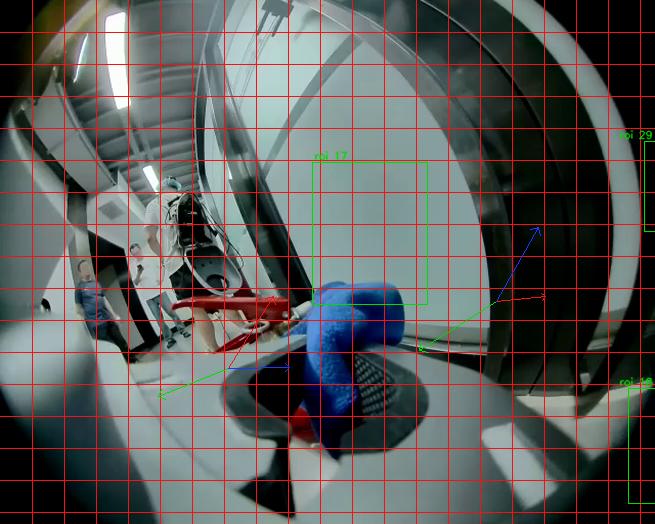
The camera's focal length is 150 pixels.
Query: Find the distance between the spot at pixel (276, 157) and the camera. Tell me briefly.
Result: 46.6 cm or so.
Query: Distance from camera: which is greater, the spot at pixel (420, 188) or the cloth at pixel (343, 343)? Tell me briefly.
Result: Probably the spot at pixel (420, 188).
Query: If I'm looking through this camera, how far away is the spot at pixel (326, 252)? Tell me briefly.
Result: 48.0 cm from the camera.
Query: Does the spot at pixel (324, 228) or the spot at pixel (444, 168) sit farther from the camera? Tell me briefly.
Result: The spot at pixel (324, 228), by depth.
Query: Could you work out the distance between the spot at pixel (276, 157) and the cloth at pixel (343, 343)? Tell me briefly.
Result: About 59.7 cm.
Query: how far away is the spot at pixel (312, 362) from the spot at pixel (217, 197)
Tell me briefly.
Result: ~241.7 cm
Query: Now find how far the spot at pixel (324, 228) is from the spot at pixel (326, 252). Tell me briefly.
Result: Approximately 7.6 cm.
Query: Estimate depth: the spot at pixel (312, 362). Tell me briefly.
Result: Looks like 8.0 cm.
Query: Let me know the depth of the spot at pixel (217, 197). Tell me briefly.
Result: About 172.7 cm.
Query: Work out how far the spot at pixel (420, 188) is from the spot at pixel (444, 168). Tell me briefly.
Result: It's about 5.2 cm.
